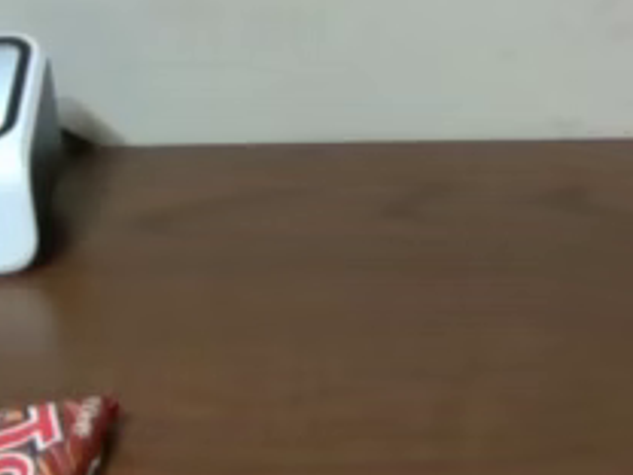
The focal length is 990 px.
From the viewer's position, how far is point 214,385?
40.1 centimetres

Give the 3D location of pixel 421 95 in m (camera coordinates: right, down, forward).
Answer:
(0.062, -0.082, 0.587)

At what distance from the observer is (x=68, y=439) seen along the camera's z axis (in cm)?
34.0

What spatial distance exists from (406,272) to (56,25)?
0.27 m

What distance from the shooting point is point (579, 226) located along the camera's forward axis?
50.0cm

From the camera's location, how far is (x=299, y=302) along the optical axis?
0.45m

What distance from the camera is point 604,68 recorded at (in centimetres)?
57.0

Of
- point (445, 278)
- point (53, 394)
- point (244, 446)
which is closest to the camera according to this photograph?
point (244, 446)

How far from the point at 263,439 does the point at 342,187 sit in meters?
0.22

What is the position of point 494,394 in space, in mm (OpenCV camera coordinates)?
(70, 62, 385)

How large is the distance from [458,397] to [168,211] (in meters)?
0.22

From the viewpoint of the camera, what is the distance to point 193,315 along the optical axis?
0.45 meters

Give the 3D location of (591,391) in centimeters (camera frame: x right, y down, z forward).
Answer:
(10.9, 6.1, 38.4)

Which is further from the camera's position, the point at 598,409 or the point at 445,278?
the point at 445,278

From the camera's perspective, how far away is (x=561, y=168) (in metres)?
0.56

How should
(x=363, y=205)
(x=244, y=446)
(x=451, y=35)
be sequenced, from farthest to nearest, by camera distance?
1. (x=451, y=35)
2. (x=363, y=205)
3. (x=244, y=446)

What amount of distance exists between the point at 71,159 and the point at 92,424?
0.28 m

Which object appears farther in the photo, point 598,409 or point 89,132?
point 89,132

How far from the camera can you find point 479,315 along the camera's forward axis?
434 mm

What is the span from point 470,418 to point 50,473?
15.5cm

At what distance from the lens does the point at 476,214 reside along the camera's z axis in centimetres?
51.8

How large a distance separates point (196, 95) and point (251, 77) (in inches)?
1.41

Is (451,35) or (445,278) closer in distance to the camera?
(445,278)
